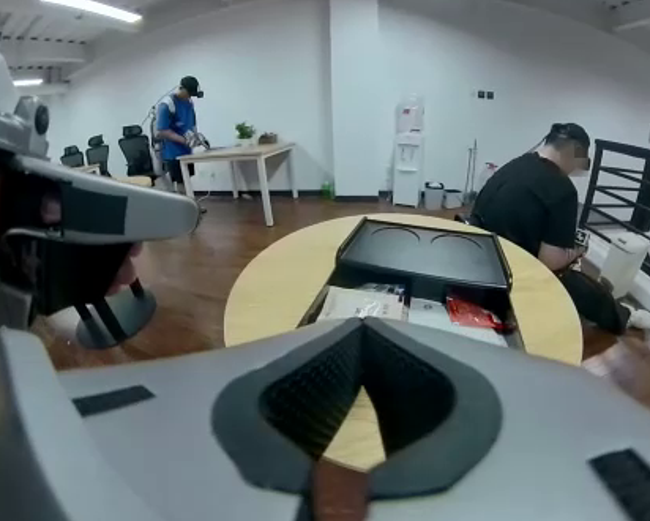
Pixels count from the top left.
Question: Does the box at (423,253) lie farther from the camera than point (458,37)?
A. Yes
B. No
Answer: B

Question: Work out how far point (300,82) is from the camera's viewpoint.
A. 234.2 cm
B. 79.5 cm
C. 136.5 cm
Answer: A

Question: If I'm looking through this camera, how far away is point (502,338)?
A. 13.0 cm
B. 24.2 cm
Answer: B

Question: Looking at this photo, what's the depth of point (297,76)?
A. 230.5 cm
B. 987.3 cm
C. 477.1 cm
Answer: A

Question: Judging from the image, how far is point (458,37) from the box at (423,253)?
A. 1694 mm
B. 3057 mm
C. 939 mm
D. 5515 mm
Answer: B

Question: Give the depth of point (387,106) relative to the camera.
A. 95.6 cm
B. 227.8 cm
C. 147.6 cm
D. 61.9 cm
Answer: B

